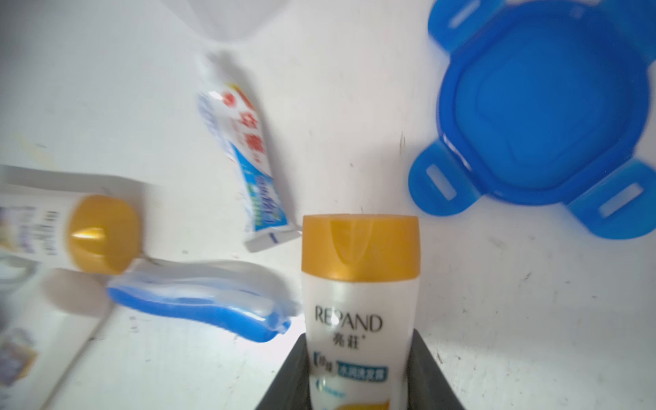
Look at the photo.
[request] I'm wondering how far the spot at (294, 287) is from the gold-capped REPAND tube at (359, 284).
[reply] 8 centimeters
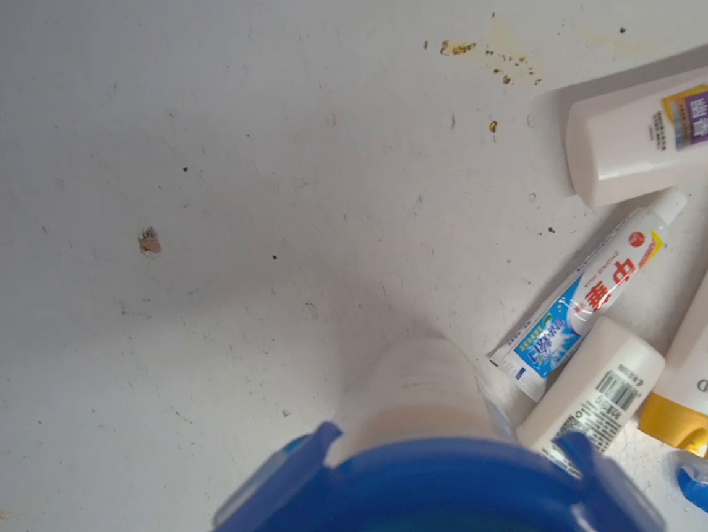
[request] I'm wondering how far the spot at (206, 170) is from the spot at (203, 8).
[reply] 6 centimeters
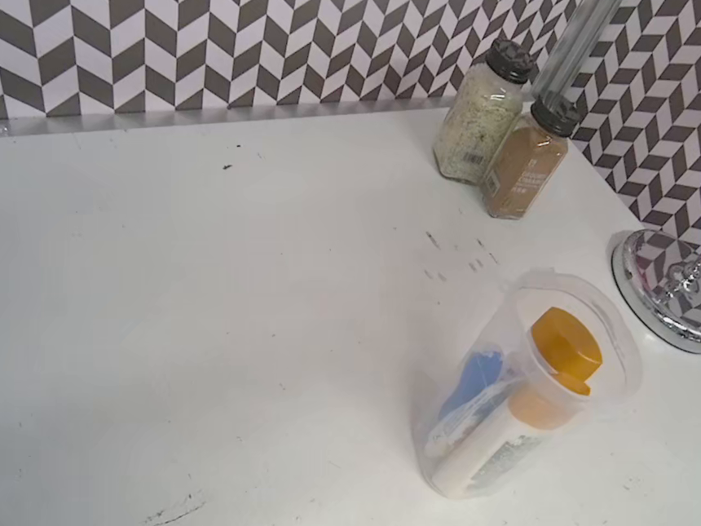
[request] I'm wondering how far the spot at (562, 3) is from the gold-capped white tube at (566, 352).
[reply] 57 centimeters
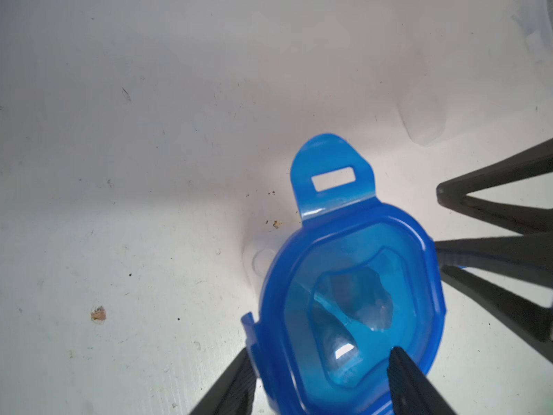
[request] I'm wondering how far the blue lid at (350, 287) is from the spot at (64, 340).
[reply] 23 centimeters
